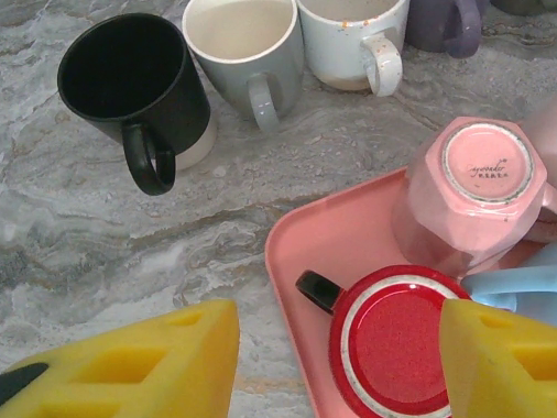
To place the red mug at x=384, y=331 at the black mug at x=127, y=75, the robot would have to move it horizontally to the left in the image.
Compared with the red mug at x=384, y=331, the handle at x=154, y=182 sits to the left in the photo.
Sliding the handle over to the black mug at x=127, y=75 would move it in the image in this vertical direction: up.
